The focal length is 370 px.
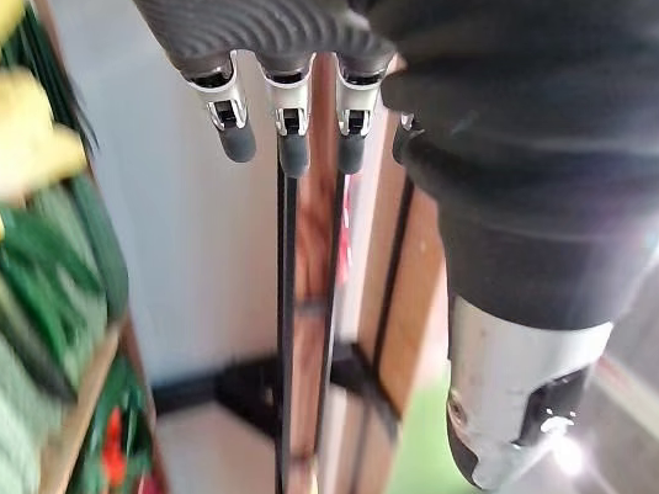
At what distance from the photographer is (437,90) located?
61 mm

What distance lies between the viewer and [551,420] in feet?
0.297

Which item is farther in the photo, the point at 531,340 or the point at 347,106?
the point at 347,106

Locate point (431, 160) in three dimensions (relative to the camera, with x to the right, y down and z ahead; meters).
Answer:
(0.020, -0.016, 0.072)

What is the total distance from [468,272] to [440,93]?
3.7cm

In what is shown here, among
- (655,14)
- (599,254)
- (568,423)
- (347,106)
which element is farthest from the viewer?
(347,106)

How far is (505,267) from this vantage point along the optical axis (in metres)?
0.072

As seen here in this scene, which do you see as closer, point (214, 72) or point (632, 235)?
point (632, 235)

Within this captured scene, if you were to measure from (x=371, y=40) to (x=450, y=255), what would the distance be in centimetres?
5.3

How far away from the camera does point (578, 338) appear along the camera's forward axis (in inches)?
2.98

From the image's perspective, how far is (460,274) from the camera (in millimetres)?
82

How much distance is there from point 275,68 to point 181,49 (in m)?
0.046

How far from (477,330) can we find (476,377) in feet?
0.047

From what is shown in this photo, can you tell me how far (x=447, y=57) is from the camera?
5.7cm

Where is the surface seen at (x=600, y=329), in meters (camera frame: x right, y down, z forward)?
(0.056, 0.017, 0.076)

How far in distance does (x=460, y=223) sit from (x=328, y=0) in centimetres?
4.8

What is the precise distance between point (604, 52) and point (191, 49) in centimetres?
8.4

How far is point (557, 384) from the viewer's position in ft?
0.275

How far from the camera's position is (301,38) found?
8.5 cm

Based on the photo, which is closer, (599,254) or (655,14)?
(655,14)

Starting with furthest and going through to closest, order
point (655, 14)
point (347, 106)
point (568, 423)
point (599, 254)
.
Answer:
point (347, 106) → point (568, 423) → point (599, 254) → point (655, 14)

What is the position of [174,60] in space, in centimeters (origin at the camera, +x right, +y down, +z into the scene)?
(-4.2, -5.0, 10.3)

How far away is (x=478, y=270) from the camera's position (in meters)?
0.077
